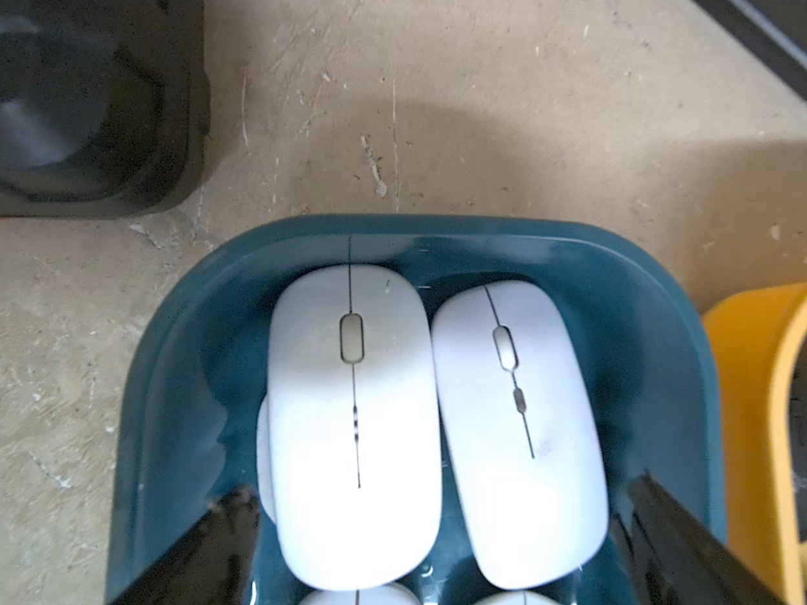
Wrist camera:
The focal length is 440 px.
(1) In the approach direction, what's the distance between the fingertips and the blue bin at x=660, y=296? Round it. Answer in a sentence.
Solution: The approach depth from the fingertips to the blue bin at x=660, y=296 is about 0.05 m.
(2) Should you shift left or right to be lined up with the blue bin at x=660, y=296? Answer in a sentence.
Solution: In the photo, the blue bin at x=660, y=296 is found to the right of the gripper.
